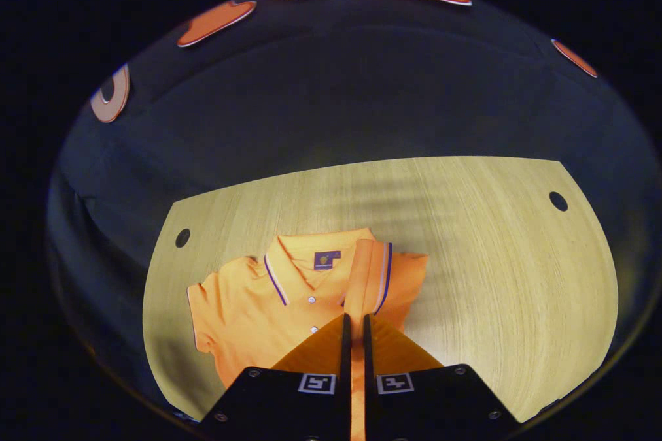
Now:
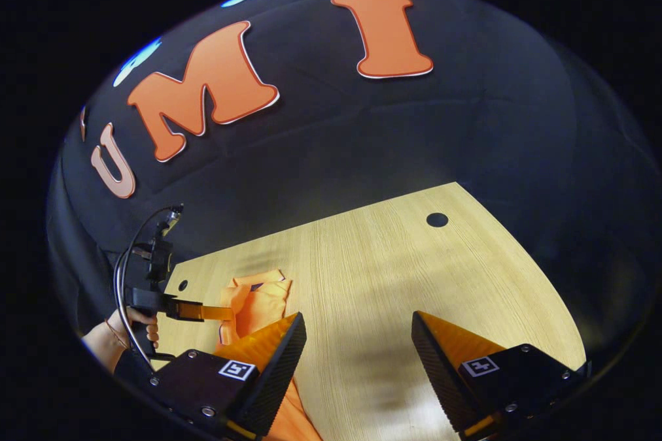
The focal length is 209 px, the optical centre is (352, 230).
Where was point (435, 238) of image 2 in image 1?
[561, 224]
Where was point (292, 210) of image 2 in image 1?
[393, 135]
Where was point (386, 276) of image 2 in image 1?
[527, 263]
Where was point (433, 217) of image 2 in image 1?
[554, 196]
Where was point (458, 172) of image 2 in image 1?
[569, 155]
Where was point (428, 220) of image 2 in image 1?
[551, 199]
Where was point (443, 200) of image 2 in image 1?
[557, 180]
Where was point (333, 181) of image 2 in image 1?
[472, 114]
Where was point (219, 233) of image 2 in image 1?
[251, 156]
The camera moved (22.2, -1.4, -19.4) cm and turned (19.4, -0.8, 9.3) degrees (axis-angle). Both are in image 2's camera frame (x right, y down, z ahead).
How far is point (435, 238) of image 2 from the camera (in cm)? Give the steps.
Same point in image 1: (561, 224)
Lens distortion: too large to triangulate
Estimated depth ≈ 44.4 cm
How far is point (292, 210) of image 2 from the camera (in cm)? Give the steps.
Same point in image 1: (393, 135)
Lens distortion: too large to triangulate
Estimated depth ≈ 56.2 cm
